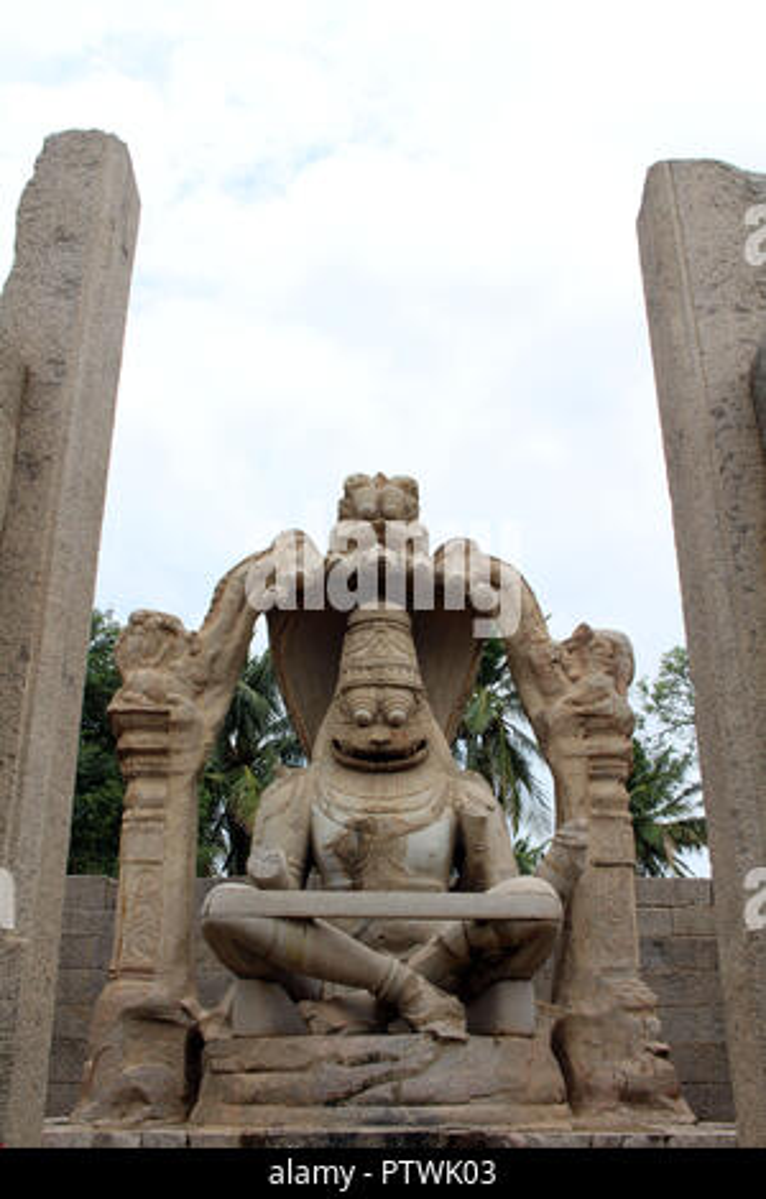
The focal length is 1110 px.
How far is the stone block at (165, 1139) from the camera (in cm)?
444.5
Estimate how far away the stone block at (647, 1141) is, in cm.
438.7
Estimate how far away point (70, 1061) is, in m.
7.215
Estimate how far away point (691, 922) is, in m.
7.582
